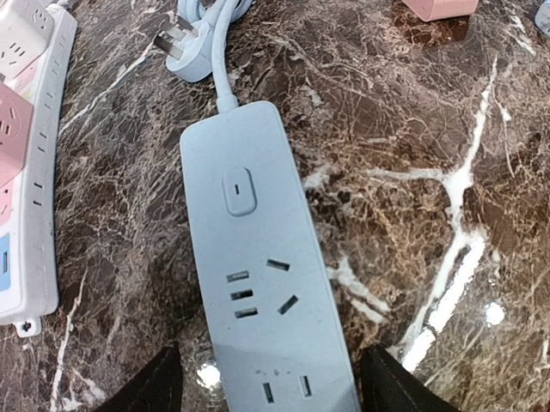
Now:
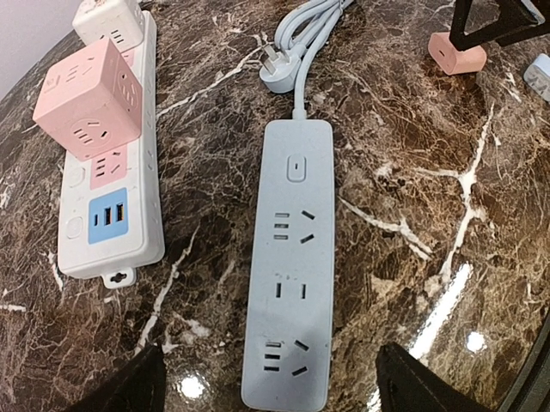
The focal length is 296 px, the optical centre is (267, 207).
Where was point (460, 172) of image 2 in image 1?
[445, 169]
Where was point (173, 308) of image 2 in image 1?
[72, 364]
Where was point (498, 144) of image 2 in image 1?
[507, 119]
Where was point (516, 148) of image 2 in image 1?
[533, 123]
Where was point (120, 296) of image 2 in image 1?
[33, 345]
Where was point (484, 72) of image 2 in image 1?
[479, 16]
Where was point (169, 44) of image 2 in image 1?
[85, 41]
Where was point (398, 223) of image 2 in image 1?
[334, 266]
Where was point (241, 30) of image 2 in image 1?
[155, 9]
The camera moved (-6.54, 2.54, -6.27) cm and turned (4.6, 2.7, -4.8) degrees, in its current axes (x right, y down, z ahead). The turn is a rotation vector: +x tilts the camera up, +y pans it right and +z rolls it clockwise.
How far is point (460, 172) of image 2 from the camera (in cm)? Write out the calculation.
Same point in image 1: (445, 169)
Lens distortion: too large to triangulate
Depth ≈ 18.6 cm
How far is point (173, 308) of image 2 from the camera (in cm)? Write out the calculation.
Same point in image 1: (72, 364)
Lens distortion: too large to triangulate
Depth ≈ 17.8 cm
